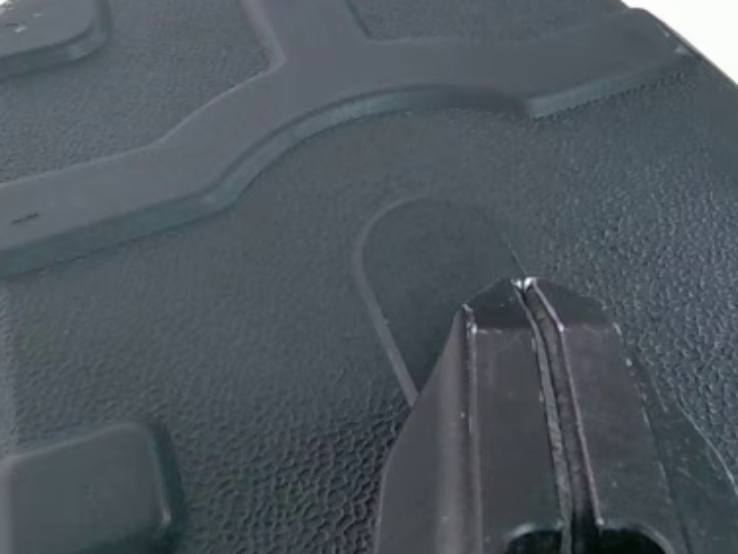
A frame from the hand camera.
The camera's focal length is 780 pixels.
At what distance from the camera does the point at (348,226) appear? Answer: 11.8 cm
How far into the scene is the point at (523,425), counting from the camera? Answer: 6.4 cm
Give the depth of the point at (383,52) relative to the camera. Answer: 14.2 cm
